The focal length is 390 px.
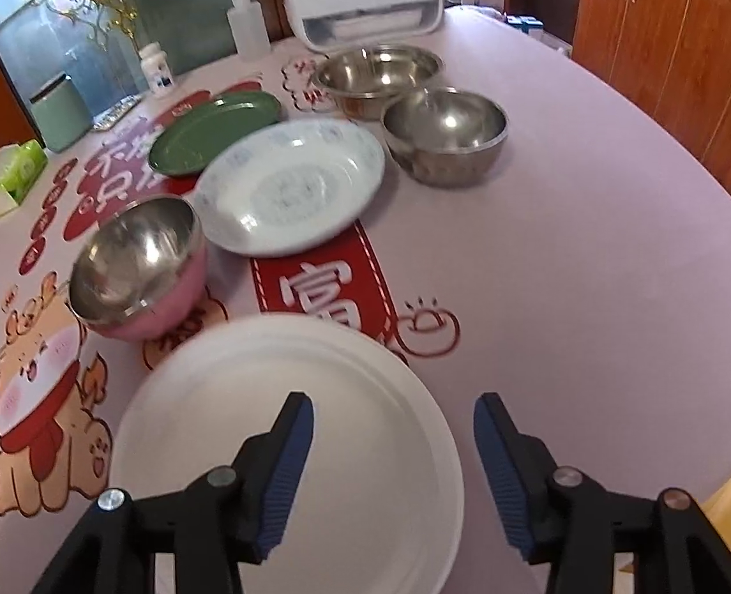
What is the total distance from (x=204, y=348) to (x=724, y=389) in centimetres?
39.0

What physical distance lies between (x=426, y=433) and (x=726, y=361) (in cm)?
25.3

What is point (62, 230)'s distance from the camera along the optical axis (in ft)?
1.310

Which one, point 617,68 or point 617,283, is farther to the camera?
point 617,68

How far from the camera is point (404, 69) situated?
16.84 inches

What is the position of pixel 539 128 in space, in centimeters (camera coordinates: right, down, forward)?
(19.4, -19.1, 38.0)

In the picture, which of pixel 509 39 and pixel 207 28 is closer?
pixel 509 39

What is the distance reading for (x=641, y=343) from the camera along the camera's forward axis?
23.2 cm

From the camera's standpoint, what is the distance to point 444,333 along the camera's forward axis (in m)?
0.259

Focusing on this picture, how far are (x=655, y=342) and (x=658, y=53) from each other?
188.5cm

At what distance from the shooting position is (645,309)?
0.246 metres

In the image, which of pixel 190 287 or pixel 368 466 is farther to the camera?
pixel 190 287

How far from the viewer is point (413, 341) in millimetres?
259

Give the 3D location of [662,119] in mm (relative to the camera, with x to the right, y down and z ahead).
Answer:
(1420, -874, 1340)

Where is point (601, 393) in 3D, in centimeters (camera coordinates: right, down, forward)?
(15.5, 6.4, 21.8)

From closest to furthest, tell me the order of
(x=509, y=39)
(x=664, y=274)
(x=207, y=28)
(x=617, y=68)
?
(x=664, y=274), (x=509, y=39), (x=207, y=28), (x=617, y=68)

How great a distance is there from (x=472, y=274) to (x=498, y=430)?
0.669ft

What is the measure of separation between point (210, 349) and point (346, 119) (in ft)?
1.015

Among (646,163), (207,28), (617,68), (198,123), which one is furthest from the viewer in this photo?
(617,68)

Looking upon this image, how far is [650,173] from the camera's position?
1.073ft

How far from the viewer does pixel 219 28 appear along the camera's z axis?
0.616m

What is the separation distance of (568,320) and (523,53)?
495mm

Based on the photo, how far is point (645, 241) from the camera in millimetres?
280
